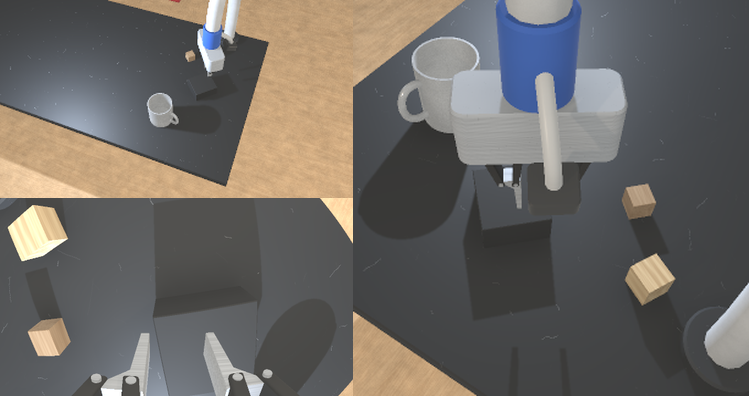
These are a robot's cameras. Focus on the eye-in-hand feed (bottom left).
Is the box at column 189, row 331 rightward of where the gripper currently is?
(1) Yes
(2) No

1

sideways offset the cube at column 50, row 337 vs gripper
(1) right: 11.8 cm
(2) left: 11.8 cm

2

